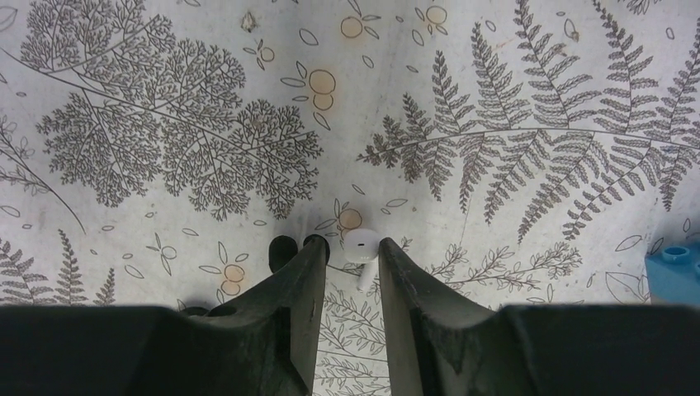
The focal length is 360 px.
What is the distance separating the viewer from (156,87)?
148 mm

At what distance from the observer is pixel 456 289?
169 millimetres

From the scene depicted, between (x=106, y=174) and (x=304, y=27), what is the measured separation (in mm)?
108

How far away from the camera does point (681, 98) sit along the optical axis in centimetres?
14.7

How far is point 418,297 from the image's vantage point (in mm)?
84

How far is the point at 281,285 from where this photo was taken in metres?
0.092

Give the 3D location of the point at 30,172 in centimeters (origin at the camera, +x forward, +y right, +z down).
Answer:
(15.7, -14.3, -1.3)

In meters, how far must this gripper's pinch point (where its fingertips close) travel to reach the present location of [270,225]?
0.040

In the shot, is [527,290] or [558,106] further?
[527,290]

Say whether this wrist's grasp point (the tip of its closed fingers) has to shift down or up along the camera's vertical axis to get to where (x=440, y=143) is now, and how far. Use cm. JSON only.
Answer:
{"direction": "up", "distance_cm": 4.3}

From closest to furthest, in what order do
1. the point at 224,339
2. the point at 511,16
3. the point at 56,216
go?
the point at 224,339, the point at 511,16, the point at 56,216

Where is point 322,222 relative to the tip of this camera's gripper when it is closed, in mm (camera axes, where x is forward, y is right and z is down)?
(12, -13, -9)

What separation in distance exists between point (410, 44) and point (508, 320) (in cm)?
13.3

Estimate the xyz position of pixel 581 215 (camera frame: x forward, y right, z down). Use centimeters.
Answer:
(16.0, 10.3, 0.6)

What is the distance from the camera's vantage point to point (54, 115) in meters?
0.151

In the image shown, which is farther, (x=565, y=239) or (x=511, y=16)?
(x=565, y=239)

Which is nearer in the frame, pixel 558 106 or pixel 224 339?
pixel 224 339

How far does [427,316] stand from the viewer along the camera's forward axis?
0.069 metres

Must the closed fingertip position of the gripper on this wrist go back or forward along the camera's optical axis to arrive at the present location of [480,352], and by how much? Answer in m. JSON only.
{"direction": "back", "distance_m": 0.108}

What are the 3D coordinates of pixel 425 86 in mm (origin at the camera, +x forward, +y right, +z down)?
(147, 30, -48)

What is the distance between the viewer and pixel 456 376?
5.0cm

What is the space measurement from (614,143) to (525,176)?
4.0 centimetres

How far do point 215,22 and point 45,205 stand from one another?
114 mm

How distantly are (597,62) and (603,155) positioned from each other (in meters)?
0.039

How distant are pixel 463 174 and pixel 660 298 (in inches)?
4.30

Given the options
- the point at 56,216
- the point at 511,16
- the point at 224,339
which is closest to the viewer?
the point at 224,339

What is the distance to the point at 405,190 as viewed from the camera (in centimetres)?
15.8
